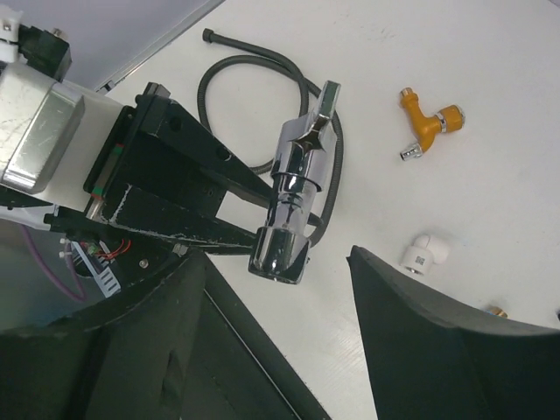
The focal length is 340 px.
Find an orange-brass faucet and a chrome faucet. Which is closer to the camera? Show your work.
Orange-brass faucet: at (426, 122), depth ≈ 51.4 cm
Chrome faucet: at (293, 201), depth ≈ 16.4 cm
Depths: 16.4 < 51.4
Closer to the camera: chrome faucet
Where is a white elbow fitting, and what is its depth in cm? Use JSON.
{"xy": [424, 252], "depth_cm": 46.2}
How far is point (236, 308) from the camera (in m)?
0.510
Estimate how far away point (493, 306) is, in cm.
46.1
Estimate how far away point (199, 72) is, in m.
0.618
